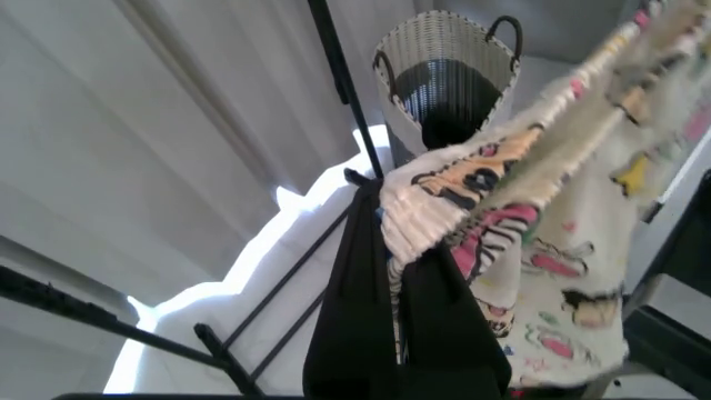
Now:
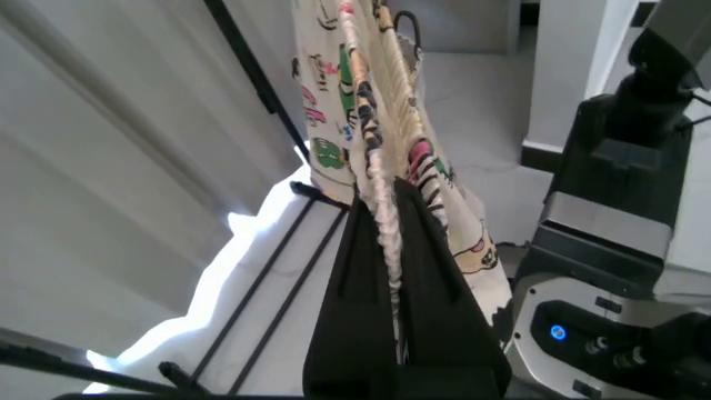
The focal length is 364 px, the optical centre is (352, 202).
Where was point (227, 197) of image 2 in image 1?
[279, 172]
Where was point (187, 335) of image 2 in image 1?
[221, 299]
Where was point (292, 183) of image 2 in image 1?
[346, 170]
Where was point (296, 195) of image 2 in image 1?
[347, 182]
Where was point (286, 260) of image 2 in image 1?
[328, 248]
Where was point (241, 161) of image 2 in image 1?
[300, 140]
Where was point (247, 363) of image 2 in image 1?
[276, 343]
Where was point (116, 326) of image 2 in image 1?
[160, 280]
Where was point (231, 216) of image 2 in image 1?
[280, 190]
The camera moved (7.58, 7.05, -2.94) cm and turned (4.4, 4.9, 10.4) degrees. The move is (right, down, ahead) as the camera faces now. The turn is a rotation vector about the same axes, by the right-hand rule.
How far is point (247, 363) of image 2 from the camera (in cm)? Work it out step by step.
In image 1: (276, 343)
Lens distortion: small
Without the rotation = (276, 343) rotated by (-4.4, -4.9, -10.4) degrees = (271, 394)
Shift in y = 394 - 363 = 31 px
Pixels from centre = 394 - 202 = 192 px
Depth = (focal length * move down - pixels from centre * move ahead) / shift = (364 * 7.05 - 192 * (-2.94)) / 31 = (2566.2 - (-564.48)) / 31 = 3130.68 / 31 = 101.0 cm
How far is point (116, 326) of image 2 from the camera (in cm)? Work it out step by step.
In image 1: (160, 280)
Lens distortion: small
Without the rotation = (160, 280) rotated by (-4.4, -4.9, -10.4) degrees = (135, 354)
Shift in y = 354 - 326 = 28 px
Pixels from centre = 354 - 202 = 152 px
Depth = (focal length * move down - pixels from centre * move ahead) / shift = (364 * 7.05 - 152 * (-2.94)) / 28 = (2566.2 - (-446.88)) / 28 = 3013.08 / 28 = 107.6 cm
